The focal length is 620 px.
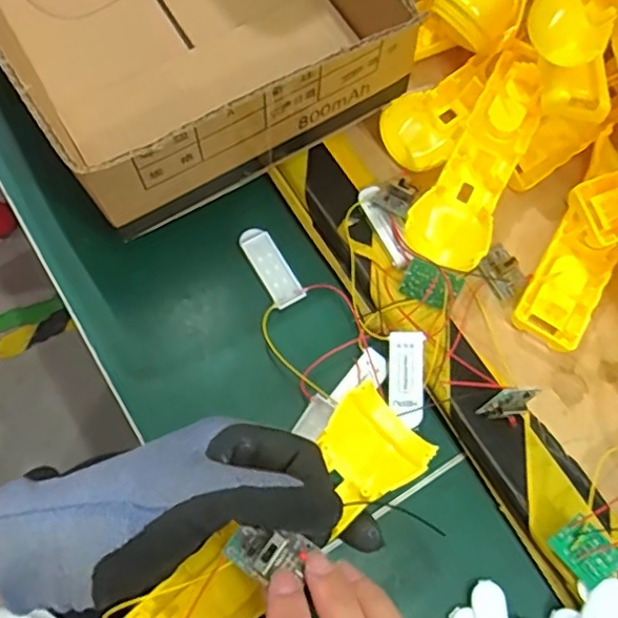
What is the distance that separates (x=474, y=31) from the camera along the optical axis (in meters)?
0.434

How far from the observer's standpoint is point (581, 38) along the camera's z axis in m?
0.389

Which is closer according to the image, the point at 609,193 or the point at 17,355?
the point at 609,193

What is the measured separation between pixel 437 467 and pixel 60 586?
0.220 m

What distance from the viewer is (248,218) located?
0.415 m

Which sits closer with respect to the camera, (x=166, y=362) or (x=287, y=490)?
(x=287, y=490)

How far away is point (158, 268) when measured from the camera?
0.406 meters

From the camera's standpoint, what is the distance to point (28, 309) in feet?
3.753

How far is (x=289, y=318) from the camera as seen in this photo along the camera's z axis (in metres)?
0.400

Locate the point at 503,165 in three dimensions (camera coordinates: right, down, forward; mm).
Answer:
(126, -92, 403)

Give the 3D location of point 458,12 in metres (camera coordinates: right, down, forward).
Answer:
(0.104, -0.206, 0.433)

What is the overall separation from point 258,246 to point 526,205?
190 millimetres

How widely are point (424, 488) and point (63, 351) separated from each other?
927mm

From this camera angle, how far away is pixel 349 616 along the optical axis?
0.779 feet

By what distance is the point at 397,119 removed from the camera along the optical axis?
1.388 feet

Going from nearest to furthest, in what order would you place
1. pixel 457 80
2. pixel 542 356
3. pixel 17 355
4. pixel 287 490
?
pixel 287 490 → pixel 542 356 → pixel 457 80 → pixel 17 355

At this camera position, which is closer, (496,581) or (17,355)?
(496,581)

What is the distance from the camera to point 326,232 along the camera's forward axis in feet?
1.359

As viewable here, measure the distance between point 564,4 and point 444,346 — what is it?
219mm

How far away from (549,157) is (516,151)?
0.149 feet

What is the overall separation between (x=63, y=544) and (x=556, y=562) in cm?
26.6

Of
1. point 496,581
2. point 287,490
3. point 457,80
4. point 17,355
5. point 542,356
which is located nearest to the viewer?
point 287,490

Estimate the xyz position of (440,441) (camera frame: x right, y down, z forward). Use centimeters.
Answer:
(8.2, 8.2, 38.8)
